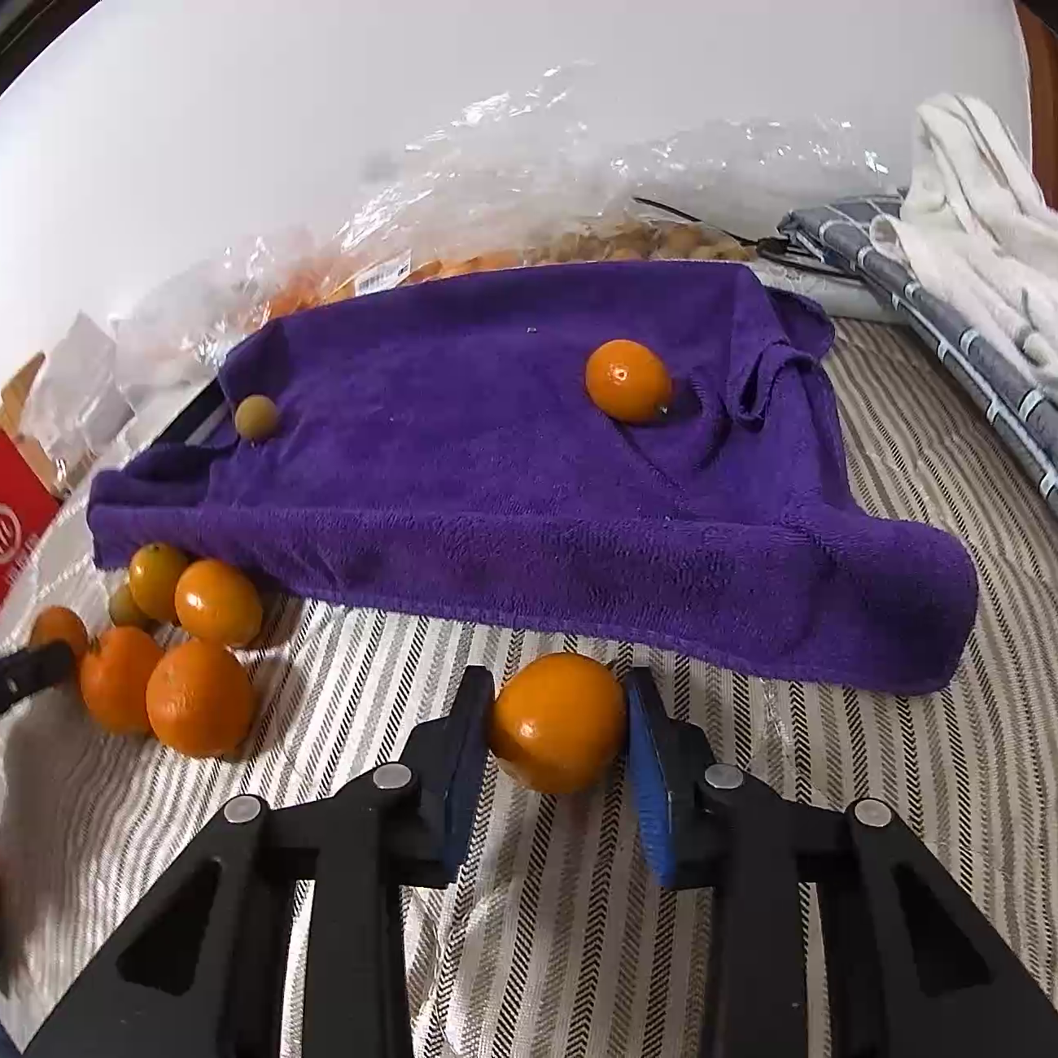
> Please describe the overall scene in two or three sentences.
A black gripper holds a round orange fruit above a striped fabric surface. A purple towel lies beyond it with two pieces of fruit resting on top, and a cluster of further fruit sits to the left. Clear plastic packaging is visible behind the towel, while folded cloths lie at the right.
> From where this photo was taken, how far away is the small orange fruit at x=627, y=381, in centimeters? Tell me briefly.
In camera coordinates, the small orange fruit at x=627, y=381 has a depth of 17.7 centimetres.
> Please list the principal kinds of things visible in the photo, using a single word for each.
Fruit, towel, gripper, plastic, cloth.
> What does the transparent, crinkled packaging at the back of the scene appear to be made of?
Thin clear plastic.
